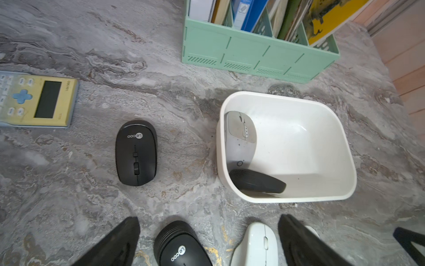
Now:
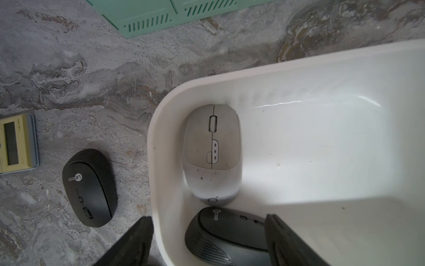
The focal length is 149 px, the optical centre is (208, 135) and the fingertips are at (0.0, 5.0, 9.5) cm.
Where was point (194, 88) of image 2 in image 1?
[243, 95]
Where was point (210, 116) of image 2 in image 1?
[239, 116]
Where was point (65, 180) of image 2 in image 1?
[122, 137]
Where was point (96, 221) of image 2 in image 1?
[140, 178]
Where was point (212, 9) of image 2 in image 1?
[236, 68]
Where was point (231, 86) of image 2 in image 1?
[254, 101]
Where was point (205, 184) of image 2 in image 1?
[240, 149]
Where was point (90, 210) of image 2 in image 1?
[140, 166]
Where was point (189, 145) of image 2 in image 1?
[232, 126]
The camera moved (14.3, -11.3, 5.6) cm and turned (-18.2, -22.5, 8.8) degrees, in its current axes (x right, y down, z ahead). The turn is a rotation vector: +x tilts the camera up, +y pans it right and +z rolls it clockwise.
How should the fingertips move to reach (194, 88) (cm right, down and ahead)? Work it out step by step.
In image 1: (243, 95)
Lens distortion: small
Corrected for the turn = (243, 95) rotated by (18.2, 22.5, -8.8) degrees = (315, 8)
Disparity in x = 315 - 194 = 121 px
Pixels from centre = 315 - 208 = 107 px
Depth = (focal length * move right - pixels from centre * move ahead) / disparity = (149 * 14.3 - 107 * 5.6) / 121 = (2130.7 - 599.2) / 121 = 1531.5 / 121 = 12.7 cm
Right of the camera: about -1.2 cm
Down from the camera: about -3.7 cm
From the fingertips = (right, down, depth) - fingertips = (-1.2, -3.7, 12.7) - (0.0, 5.0, 9.5) = (-1.2, -8.7, 3.2) cm
Would closing now pinch that exact spot? no
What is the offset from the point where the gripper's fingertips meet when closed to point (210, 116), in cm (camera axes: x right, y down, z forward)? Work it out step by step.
In image 1: (239, 116)
Lens distortion: small
Corrected for the turn = (239, 116) rotated by (18.2, 22.5, -8.8) degrees = (309, 43)
Disparity in x = 309 - 210 = 99 px
Pixels from centre = 309 - 208 = 101 px
Depth = (focal length * move right - pixels from centre * move ahead) / disparity = (149 * 14.3 - 101 * 5.6) / 99 = (2130.7 - 565.6) / 99 = 1565.1 / 99 = 15.8 cm
Right of the camera = (x - centre x) * depth / focal length = (210 - 208) * 15.8 / 149 = 0.2 cm
Down from the camera = (y - centre y) * depth / focal length = (116 - 135) * 15.8 / 149 = -2.0 cm
From the fingertips = (right, down, depth) - fingertips = (0.2, -2.0, 15.8) - (0.0, 5.0, 9.5) = (0.2, -7.0, 6.3) cm
Would closing now pinch that exact spot? no
